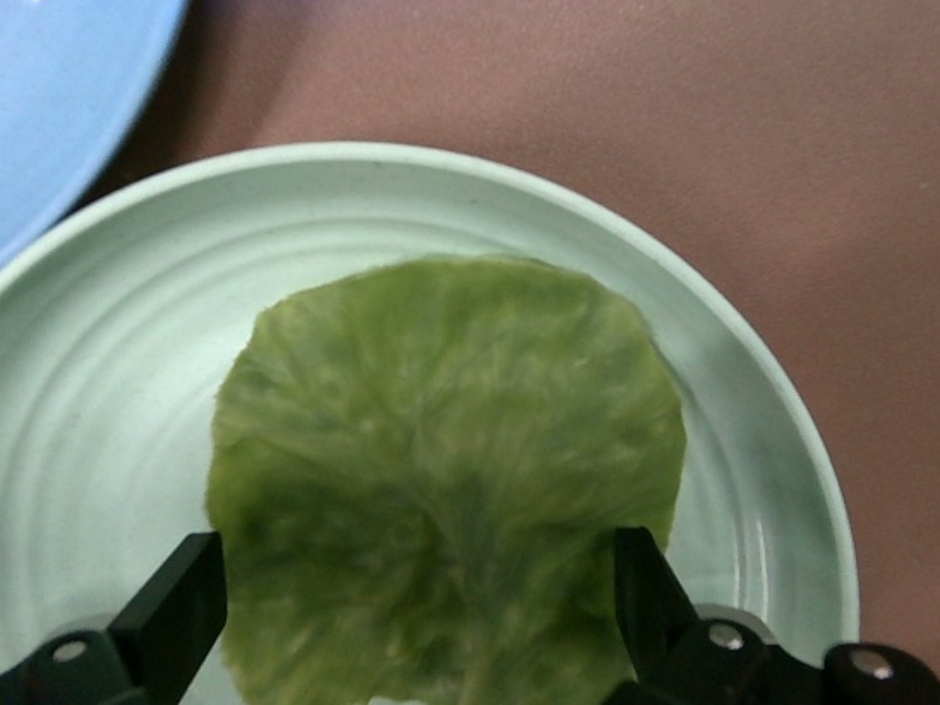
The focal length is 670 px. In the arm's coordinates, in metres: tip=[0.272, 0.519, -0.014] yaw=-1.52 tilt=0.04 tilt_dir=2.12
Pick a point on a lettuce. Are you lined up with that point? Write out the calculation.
Lettuce: at (445, 482)
Spot straight below the gripper: (422, 537)
Offset right in the picture ≈ 0.007 m
Offset up in the picture ≈ 0.026 m
Picture right, in the arm's axes = (cos(yaw), sin(yaw)) = (cos(-1.52), sin(-1.52)) = (0.051, -0.999)
Picture up, in the arm's axes = (-sin(yaw), cos(yaw)) = (0.999, 0.051)
Move = offset right × picture right + offset up × picture up = 0.007 × (0.051, -0.999) + 0.026 × (0.999, 0.051) = (0.026, -0.006) m
Target = tip + move = (0.272, 0.519) + (0.026, -0.006) = (0.298, 0.513) m
Distance to move = √(0.026² + (-0.006)²) = 0.027 m
Lined up (within 0.02 m)? 0.027 ≥ 0.02, so no
